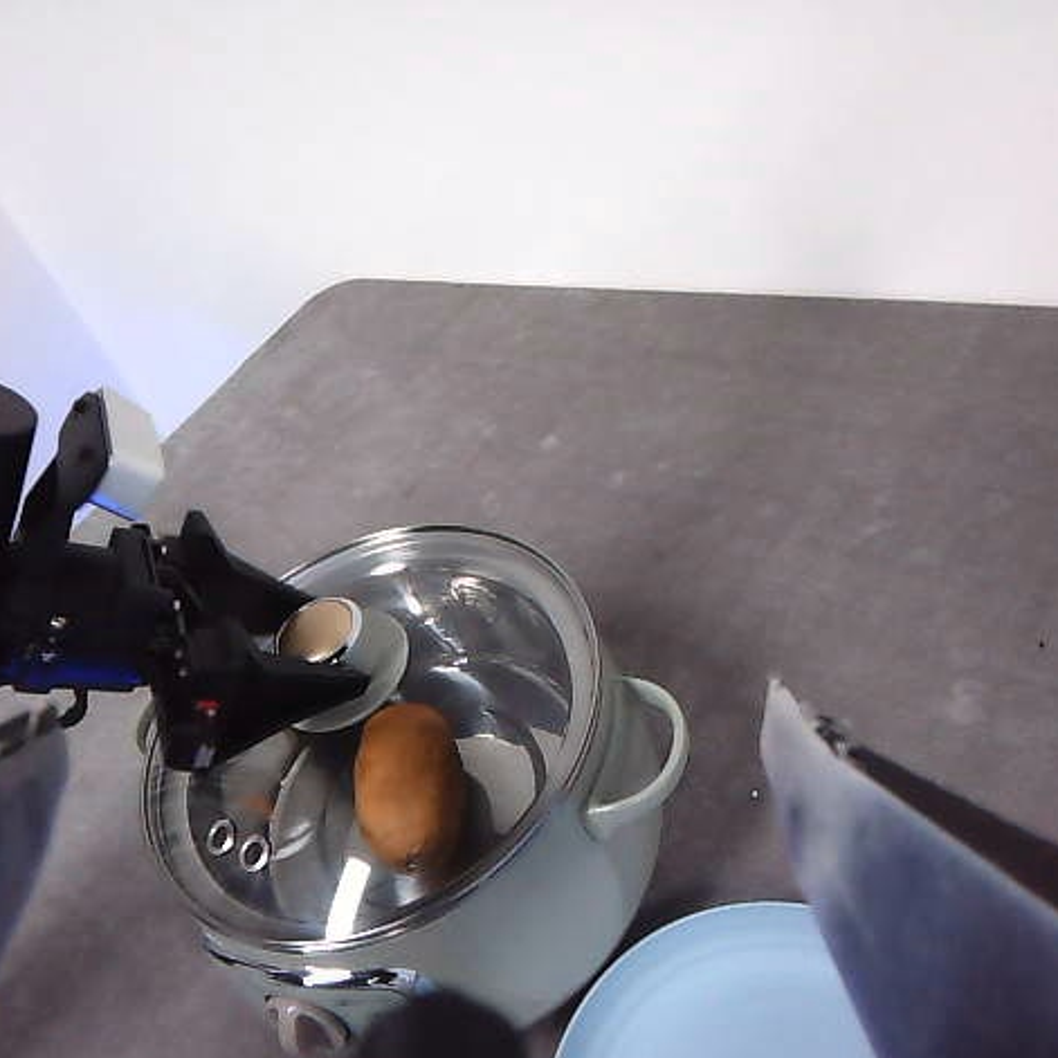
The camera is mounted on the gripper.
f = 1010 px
<question>Horizontally in the image, is the potato on the left or the right of the plate at (733, 989)?</question>
<answer>Left.</answer>
<question>Picture-wise, is the plate at (733, 989) up or down from the potato?</question>
<answer>Down.</answer>
<question>Is the potato under 110 mm across? Write 1 for yes and 0 for no.</question>
<answer>1</answer>
